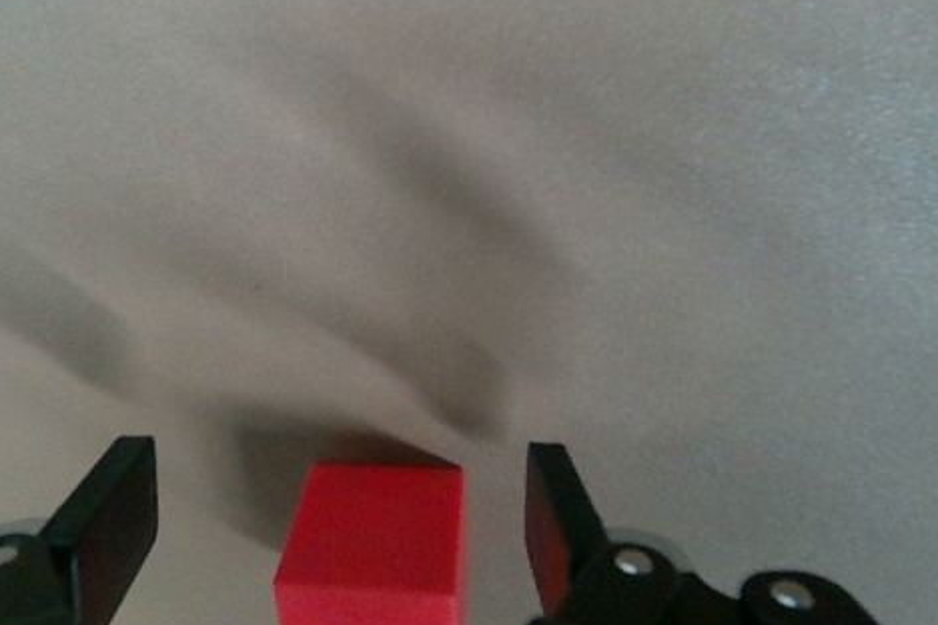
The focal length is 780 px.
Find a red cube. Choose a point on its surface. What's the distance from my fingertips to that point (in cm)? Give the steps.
Where the fingertips would meet: pixel (340, 502), depth ≈ 16.4 cm
Red cube: pixel (373, 571), depth ≈ 13.5 cm
Forward = object depth - fingertip depth = 13.5 - 16.4 = -2.9 cm
Right of the fingertips ≈ 0.8 cm
Down from the fingertips ≈ 0.1 cm
Total distance = sqrt(forward^2 + right^2 + down^2) = sqrt((-2.9)^2 + 0.8^2 + 0.1^2) = 3.0 cm
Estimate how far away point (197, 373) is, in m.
0.159
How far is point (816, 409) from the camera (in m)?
0.141
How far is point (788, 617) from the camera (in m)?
0.096
